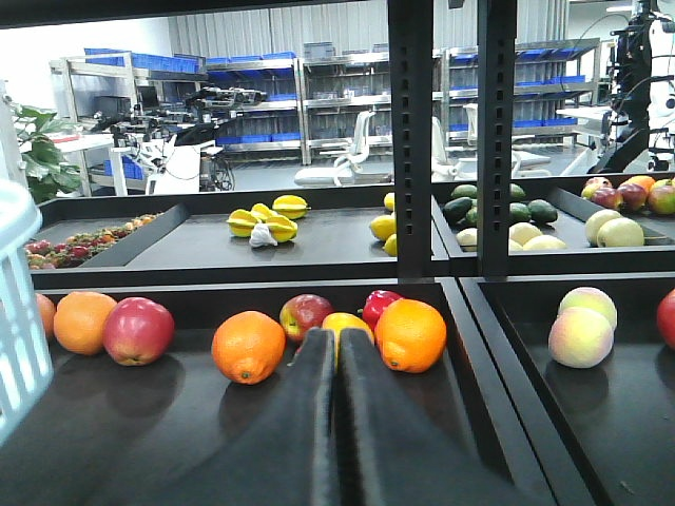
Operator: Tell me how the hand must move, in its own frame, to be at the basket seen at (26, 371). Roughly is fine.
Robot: 22 centimetres left, 15 centimetres down, 22 centimetres forward
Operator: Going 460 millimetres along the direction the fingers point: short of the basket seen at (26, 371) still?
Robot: No
